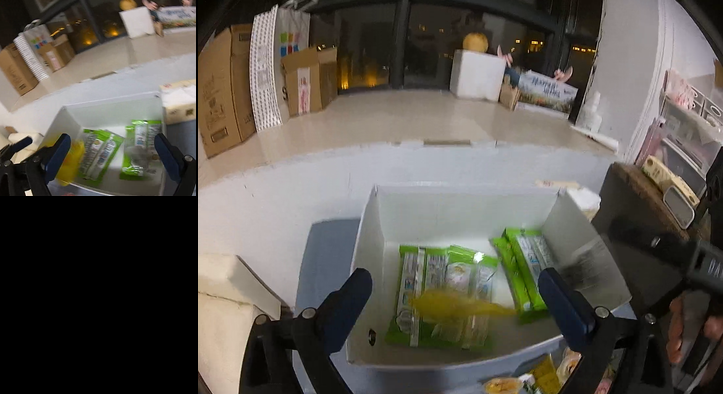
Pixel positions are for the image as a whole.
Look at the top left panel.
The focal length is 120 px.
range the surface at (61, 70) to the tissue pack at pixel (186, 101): 71 centimetres
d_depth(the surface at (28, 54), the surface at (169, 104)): 42 centimetres
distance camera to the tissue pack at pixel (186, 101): 20 centimetres
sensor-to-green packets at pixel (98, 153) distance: 27 centimetres
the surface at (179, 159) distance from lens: 6 centimetres
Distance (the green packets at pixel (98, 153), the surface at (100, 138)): 5 centimetres
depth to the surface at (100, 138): 31 centimetres
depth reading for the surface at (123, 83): 38 centimetres
